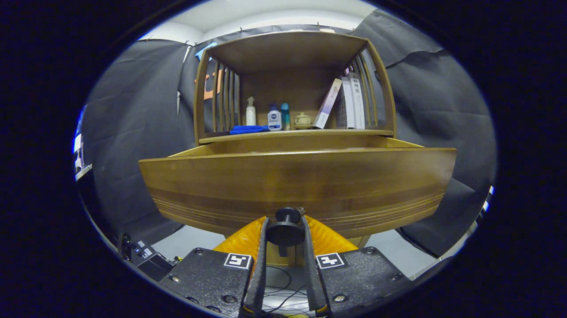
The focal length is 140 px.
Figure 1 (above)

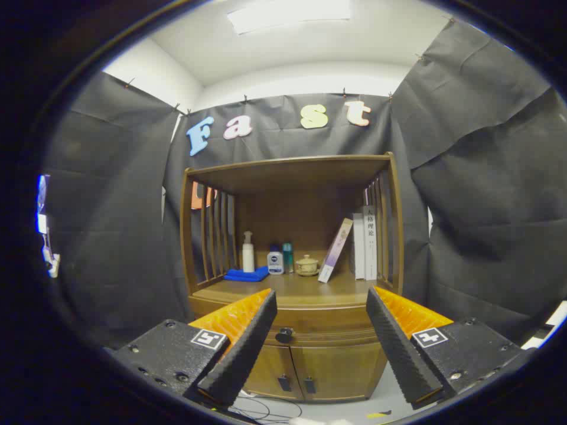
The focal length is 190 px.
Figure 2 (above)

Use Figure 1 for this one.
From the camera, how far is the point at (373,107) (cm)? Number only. 36.6
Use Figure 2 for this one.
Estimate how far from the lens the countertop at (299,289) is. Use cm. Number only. 51.5
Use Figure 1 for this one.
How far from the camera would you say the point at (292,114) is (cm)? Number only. 64.1
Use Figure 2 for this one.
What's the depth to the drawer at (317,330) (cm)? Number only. 35.8
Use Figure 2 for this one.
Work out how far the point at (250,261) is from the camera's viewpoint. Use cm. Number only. 72.5
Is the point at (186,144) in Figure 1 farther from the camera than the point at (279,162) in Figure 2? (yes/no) yes
